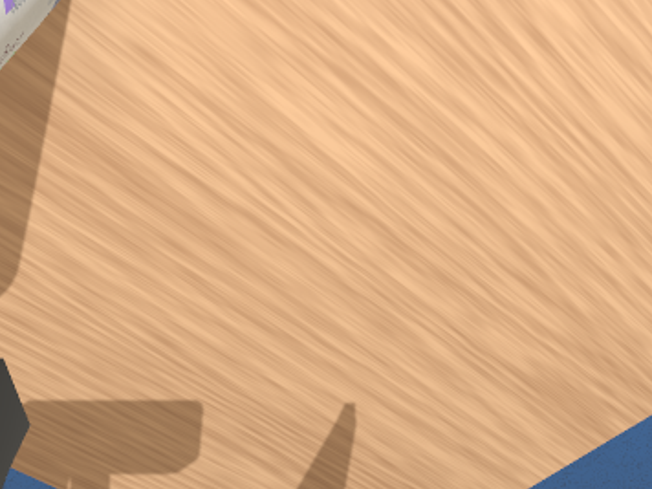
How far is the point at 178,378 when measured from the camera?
31.7 centimetres

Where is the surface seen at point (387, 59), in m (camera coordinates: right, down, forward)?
(0.019, -0.057, 0.237)

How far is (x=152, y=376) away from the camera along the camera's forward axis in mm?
317

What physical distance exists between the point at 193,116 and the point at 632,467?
4.964 ft

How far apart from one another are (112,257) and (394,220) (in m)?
0.104

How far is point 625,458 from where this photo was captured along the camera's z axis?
1.492 m

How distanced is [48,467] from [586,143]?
10.79 inches

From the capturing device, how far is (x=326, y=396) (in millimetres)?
324

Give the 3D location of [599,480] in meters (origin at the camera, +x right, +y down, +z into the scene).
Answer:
(0.570, 0.491, 1.533)

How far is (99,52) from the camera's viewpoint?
23.6 cm

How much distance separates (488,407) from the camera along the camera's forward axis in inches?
12.91

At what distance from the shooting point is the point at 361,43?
0.767 ft

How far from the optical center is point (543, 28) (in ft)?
0.756

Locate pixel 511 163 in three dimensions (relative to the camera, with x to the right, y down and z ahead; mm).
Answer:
(64, -28, 258)

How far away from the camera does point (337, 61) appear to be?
237mm
